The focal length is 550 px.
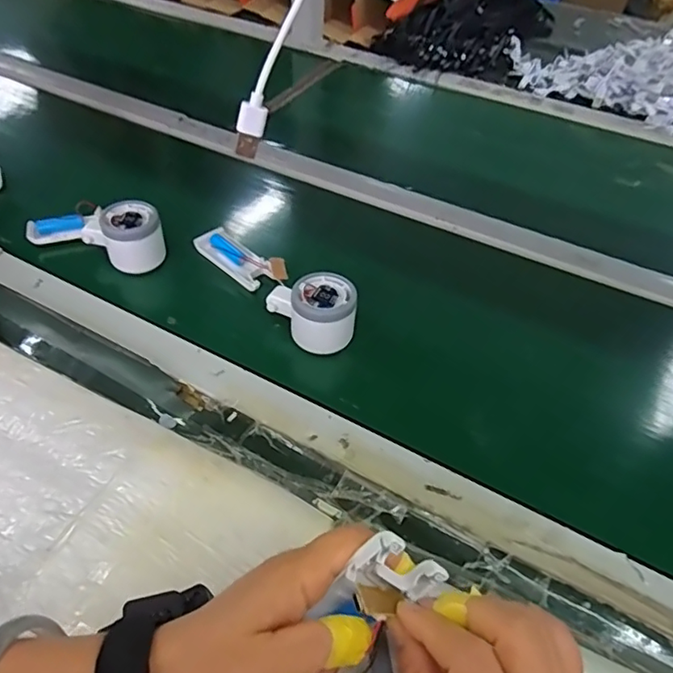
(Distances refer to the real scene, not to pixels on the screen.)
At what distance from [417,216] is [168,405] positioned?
36.7cm

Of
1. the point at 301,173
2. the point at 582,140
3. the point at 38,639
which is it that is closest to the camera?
the point at 38,639

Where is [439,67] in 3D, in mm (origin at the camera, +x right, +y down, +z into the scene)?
(160, -419, 954)

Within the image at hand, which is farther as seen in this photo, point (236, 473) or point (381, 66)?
point (381, 66)

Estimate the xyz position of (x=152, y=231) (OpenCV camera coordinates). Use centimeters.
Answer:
(-18.7, -10.3, 56.7)

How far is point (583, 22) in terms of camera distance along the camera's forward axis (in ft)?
3.681

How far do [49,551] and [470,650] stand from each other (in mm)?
290

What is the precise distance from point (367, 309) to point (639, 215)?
1.405ft

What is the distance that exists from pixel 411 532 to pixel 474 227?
1.268 feet

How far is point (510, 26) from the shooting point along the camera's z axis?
1.062 m

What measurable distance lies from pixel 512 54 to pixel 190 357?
2.641 ft

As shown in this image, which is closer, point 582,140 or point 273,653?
point 273,653

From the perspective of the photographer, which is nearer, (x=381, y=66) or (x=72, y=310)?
(x=72, y=310)

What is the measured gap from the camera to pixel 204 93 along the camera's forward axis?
1196mm

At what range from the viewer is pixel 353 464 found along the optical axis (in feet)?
1.405

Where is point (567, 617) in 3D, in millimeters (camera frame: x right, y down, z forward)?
(153, 188, 355)

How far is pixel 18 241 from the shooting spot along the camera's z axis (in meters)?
0.617

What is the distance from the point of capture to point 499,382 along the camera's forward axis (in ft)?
1.607

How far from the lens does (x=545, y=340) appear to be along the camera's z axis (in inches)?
20.69

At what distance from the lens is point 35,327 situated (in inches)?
20.07

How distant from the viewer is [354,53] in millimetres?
982

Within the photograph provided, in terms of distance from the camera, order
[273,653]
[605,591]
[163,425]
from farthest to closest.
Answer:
[163,425]
[605,591]
[273,653]

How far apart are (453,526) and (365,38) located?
891 millimetres
